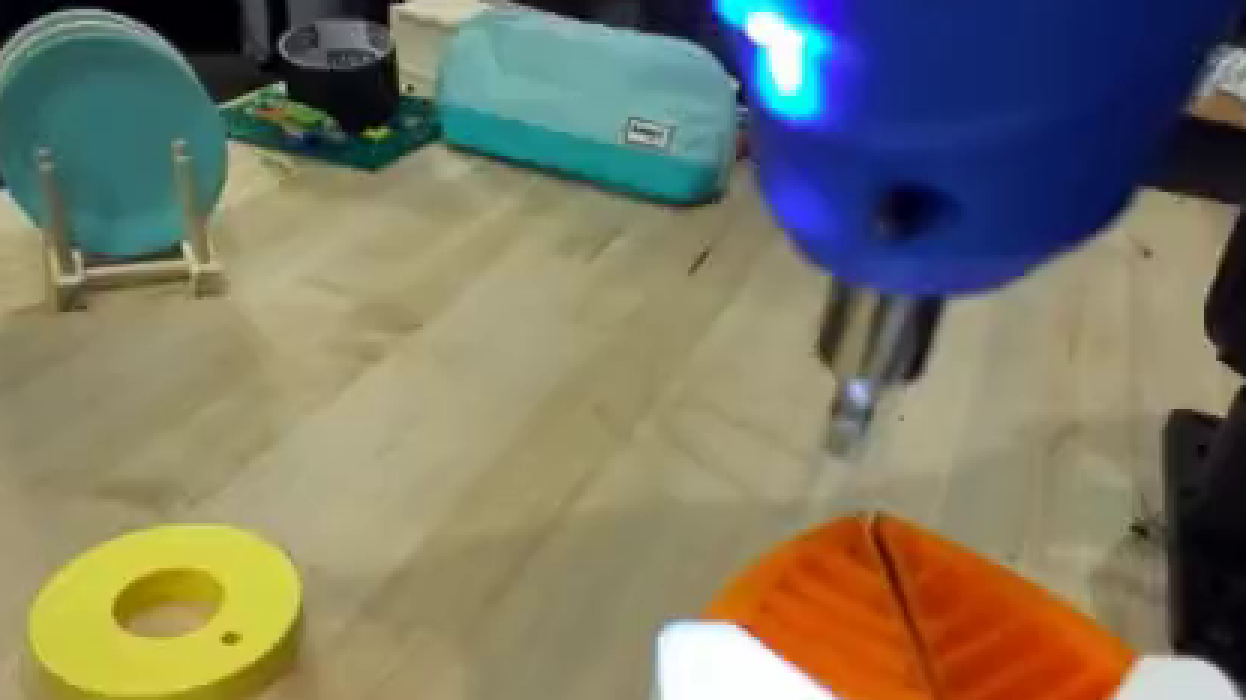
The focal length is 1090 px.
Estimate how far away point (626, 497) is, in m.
0.482
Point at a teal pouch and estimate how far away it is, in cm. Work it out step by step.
Position in the image: (598, 103)
Edge pixels: (571, 174), (608, 29)
Size in the image = √((608 - 571)² + (174 - 29)²) = 150 px
Physical size ≈ 10.1 cm
Distance from the camera = focal length · physical size / size in the image = 1090 · 10.1 / 150 = 73.4 cm
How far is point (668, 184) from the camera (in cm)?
76.4
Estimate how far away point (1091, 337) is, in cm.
65.0
